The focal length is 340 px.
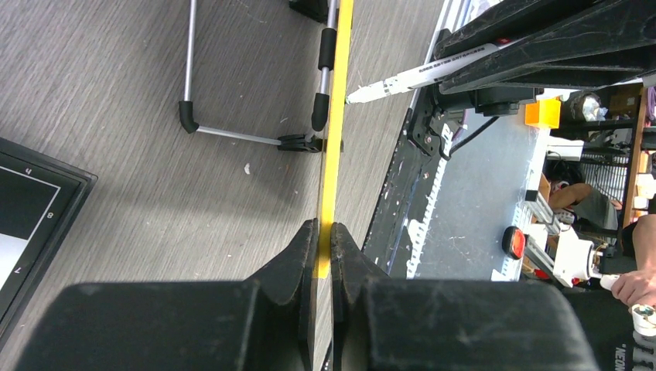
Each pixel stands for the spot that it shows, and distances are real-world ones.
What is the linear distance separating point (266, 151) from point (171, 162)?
9.1cm

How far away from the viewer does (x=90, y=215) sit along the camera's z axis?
0.238 meters

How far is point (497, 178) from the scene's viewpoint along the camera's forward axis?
0.702 meters

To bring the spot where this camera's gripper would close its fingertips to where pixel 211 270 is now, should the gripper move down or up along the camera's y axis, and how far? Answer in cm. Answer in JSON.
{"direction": "down", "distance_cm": 5.7}

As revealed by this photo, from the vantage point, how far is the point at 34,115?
21.5 cm

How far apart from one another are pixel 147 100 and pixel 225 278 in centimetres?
16.8

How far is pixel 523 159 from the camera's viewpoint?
0.801m

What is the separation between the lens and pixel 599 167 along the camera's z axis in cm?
331.1

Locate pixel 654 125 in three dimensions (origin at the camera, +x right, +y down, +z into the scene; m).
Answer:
(2.298, -0.437, 2.332)

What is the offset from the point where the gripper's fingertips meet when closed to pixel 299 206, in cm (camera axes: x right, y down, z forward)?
(-2.8, 0.3, 21.4)

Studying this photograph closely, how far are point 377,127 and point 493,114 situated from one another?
0.154 meters

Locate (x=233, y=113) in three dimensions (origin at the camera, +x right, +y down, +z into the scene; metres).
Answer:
(-0.087, -0.068, 0.307)

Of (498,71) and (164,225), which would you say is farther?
(164,225)

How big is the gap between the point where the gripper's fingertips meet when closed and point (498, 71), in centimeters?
10.1

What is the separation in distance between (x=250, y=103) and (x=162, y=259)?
0.159 metres

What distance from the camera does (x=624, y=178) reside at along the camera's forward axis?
3134 millimetres

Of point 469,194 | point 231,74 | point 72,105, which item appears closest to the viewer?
point 72,105

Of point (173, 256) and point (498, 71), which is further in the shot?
point (173, 256)

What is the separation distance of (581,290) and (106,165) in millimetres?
1289

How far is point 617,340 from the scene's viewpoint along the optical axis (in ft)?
3.314

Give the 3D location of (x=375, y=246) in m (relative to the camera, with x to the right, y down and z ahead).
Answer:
(0.065, 0.079, 0.452)

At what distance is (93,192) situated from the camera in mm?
239

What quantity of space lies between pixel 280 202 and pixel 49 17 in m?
0.225

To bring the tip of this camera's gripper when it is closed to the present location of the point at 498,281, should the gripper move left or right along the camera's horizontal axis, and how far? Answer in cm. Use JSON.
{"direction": "right", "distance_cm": 2.0}

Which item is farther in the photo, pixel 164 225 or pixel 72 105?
pixel 164 225

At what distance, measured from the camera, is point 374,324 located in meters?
0.031

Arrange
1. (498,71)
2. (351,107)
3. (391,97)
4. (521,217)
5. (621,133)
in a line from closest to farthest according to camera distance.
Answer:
(498,71)
(351,107)
(391,97)
(521,217)
(621,133)
